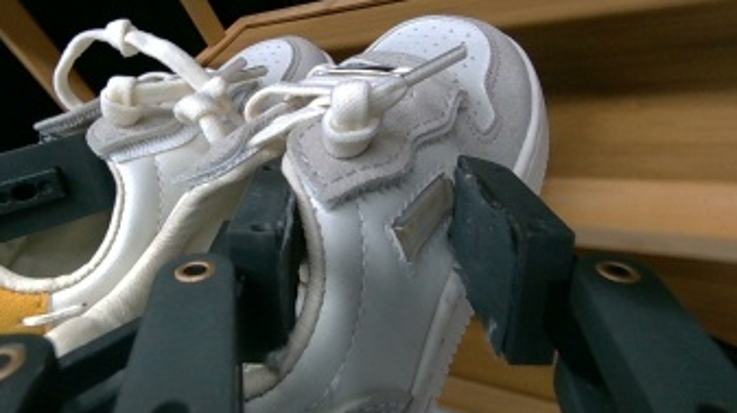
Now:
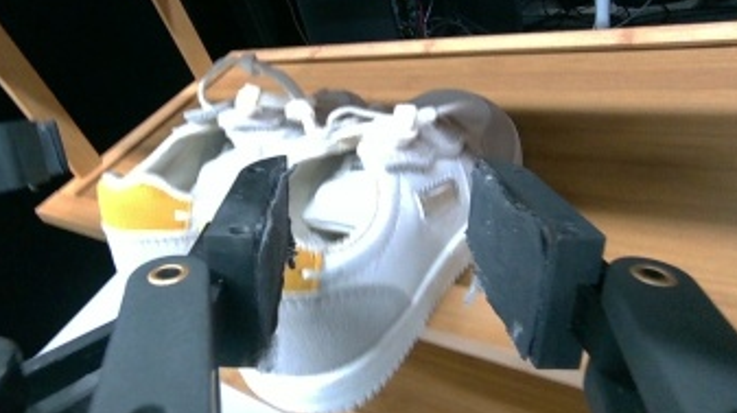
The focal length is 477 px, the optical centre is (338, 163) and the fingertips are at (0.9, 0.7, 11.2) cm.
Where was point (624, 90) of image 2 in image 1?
out of view
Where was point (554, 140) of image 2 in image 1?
[604, 39]
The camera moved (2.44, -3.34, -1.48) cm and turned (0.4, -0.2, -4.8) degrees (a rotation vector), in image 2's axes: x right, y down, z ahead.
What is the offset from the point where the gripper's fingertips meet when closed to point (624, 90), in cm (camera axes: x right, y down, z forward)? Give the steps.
Same point in image 1: out of view, so can't triangulate
Estimated depth ≈ 24.5 cm
Right of the camera = (x - centre x) · depth / focal length = (624 - 338) · 24.5 / 477 = 14.7 cm
Down from the camera = (y - centre y) · depth / focal length = (90 - 163) · 24.5 / 477 = -3.7 cm
From the fingertips = (right, down, depth) - fingertips = (14.7, -3.7, 24.5) - (0.9, 0.7, 11.2) = (13.8, -4.4, 13.3) cm
Between the fingers? no
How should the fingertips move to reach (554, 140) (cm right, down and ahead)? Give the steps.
Same point in image 1: (604, 39)
Lens distortion: small
Corrected for the turn = (604, 39) rotated by (-0.4, 0.2, 4.8) degrees = (615, 65)
Parallax in y = 65 - 140 = -75 px
Pixels from centre = 65 - 163 = -98 px
Depth = (focal length · move down - pixels from centre · move ahead) / parallax = (477 · (-3.34) - (-98) · (-1.48)) / (-75) = (-1593.18 - 145.04) / (-75) = -1738.22 / (-75) = 23.2 cm
Right of the camera = (x - centre x) · depth / focal length = (554 - 338) · 23.2 / 477 = 10.5 cm
Down from the camera = (y - centre y) · depth / focal length = (140 - 163) · 23.2 / 477 = -1.1 cm
From the fingertips = (right, down, depth) - fingertips = (10.5, -1.1, 23.2) - (0.9, 0.7, 11.2) = (9.6, -1.8, 12.0) cm
Between the fingers? no
